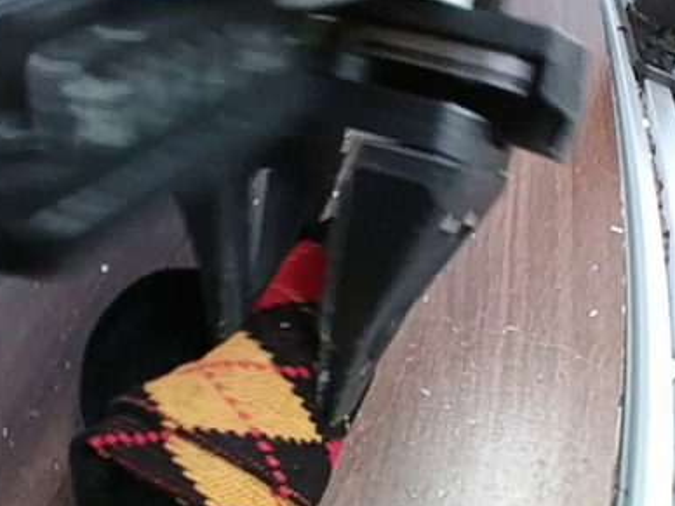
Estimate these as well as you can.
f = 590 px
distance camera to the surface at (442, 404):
187 millimeters.
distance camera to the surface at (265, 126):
70 millimeters.
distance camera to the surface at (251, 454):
127 millimeters.
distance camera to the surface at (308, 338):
141 millimeters.
